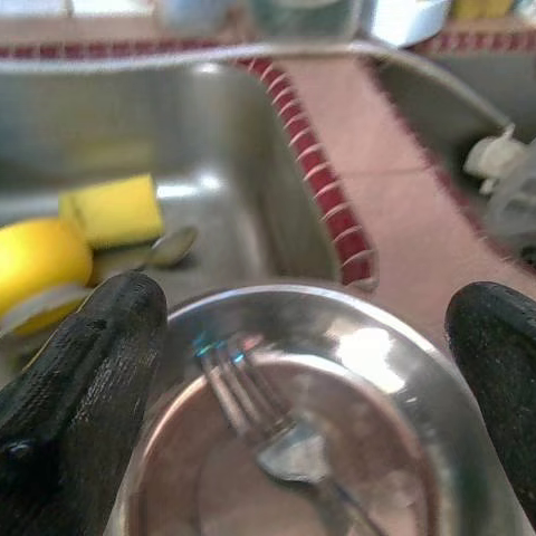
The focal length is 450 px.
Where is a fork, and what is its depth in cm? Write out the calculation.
Pixel: (288, 446)
Endpoints: (263, 469), (313, 426)
Apparent size = sqrt((313 - 263)^2 + (469 - 426)^2) = 66 px
Physical size ≈ 2.5 cm
Depth = focal length * physical size / apparent size = 450 * 2.5 / 66 = 17.0 cm
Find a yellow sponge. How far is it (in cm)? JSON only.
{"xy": [117, 212], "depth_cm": 43.1}
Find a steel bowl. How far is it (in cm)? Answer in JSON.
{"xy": [357, 357], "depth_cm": 18.3}
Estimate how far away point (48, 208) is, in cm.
44.5
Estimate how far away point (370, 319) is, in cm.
17.9
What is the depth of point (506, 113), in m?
0.499
